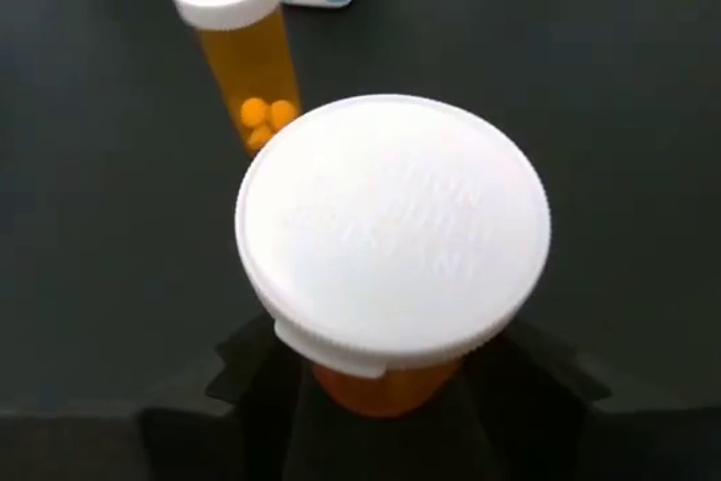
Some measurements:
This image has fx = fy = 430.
- the smaller amber bottle located at column 238, row 26 depth: 103 millimeters
- the white cap located at column 393, row 213 width: 45 millimeters
- estimated depth of the white cap located at column 393, row 213: 62 millimeters
